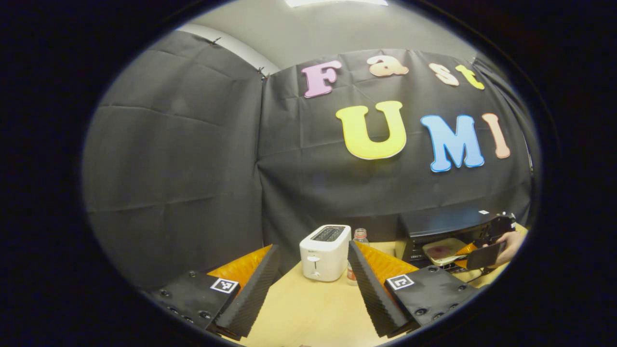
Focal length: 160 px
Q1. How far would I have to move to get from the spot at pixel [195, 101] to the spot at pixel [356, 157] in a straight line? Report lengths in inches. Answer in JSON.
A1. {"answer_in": 35.2}

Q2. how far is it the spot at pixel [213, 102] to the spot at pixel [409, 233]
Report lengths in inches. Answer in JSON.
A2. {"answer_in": 42.6}

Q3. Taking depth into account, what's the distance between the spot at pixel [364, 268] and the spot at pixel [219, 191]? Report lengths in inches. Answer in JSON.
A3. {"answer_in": 28.7}

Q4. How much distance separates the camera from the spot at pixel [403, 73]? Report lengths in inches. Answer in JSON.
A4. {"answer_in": 24.3}

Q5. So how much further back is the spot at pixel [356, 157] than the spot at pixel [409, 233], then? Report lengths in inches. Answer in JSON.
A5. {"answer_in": 14.9}

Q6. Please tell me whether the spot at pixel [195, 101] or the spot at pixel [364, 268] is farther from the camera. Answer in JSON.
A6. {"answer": "spot at pixel [195, 101]"}

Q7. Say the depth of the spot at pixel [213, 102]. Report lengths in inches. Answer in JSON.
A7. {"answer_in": 25.7}

